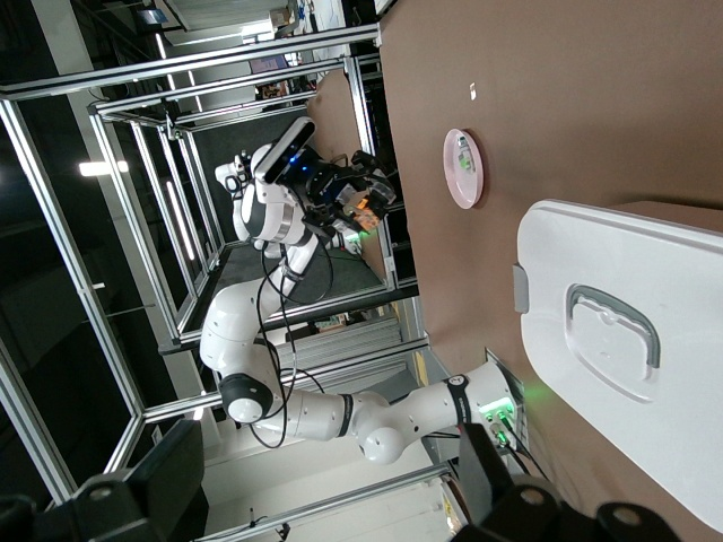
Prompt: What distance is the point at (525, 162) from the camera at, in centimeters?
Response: From where the picture was taken, the point at (525, 162) is about 76.7 cm away.

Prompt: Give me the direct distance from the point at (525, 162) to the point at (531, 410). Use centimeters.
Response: The point at (525, 162) and the point at (531, 410) are 56.4 cm apart.

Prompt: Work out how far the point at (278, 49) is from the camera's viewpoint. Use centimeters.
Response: The point at (278, 49) appears at a camera distance of 141.6 cm.

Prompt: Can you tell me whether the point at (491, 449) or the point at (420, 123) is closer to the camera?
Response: Of the point at (420, 123) and the point at (491, 449), the one nearer the lens is the point at (491, 449).

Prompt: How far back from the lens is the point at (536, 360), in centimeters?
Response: In this image, the depth of the point at (536, 360) is roughly 56.6 cm.

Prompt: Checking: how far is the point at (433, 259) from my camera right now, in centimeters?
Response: The camera sees the point at (433, 259) at a depth of 144.4 cm.

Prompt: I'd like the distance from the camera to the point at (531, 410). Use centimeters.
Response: From the look of it, the point at (531, 410) is 99.0 cm from the camera.

